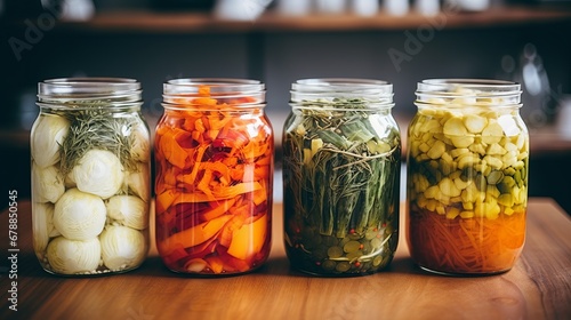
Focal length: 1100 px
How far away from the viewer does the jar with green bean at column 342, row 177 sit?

923 millimeters, roughly.

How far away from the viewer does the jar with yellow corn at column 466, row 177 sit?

932 millimeters, roughly.

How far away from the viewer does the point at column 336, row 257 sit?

943 millimeters, roughly.

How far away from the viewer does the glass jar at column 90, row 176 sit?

924 millimeters, roughly.

